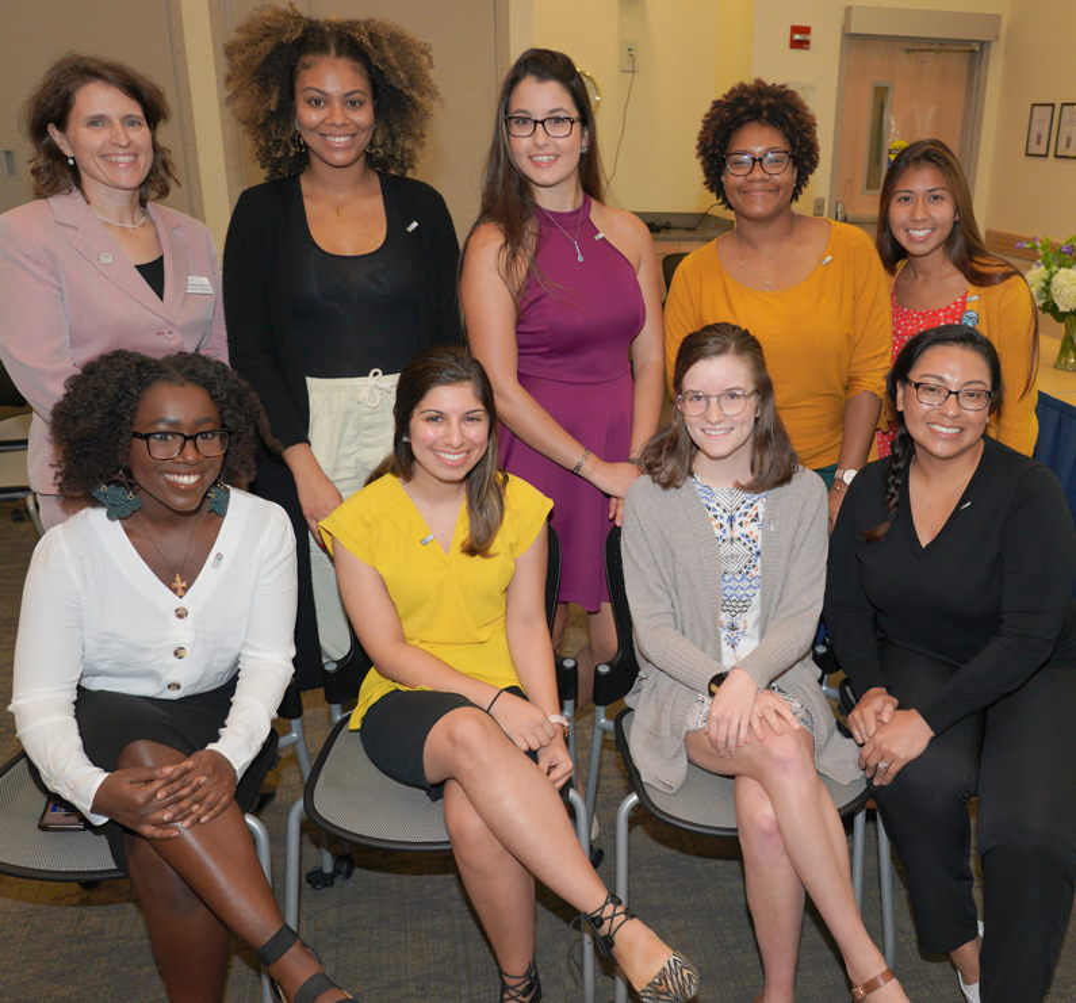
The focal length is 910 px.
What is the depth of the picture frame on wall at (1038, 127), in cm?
609.8
